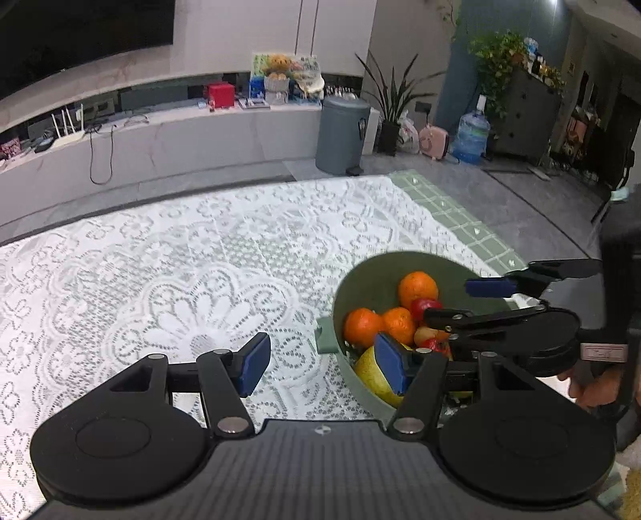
Q: Note to self: check how much farther the point at [500, 167] is from the camera than the point at [123, 301].
A: 1.955 m
Q: How far is the point at [262, 215] from me, looking through this camera?
A: 0.477 m
Q: How far back from the lens is the point at [229, 276]?
A: 0.370 m
Q: I want to know how far the point at [309, 296] is from the camera.
A: 0.363 m
Q: At what distance from the camera does the point at [276, 250] appear?
A: 0.419 m
Q: How much distance lies between the point at [276, 250] and the point at [414, 180], point to point?
A: 0.413 m
Q: Would you say the point at [414, 180] sits under 1.3 m away from the camera? Reply YES or NO.
A: YES
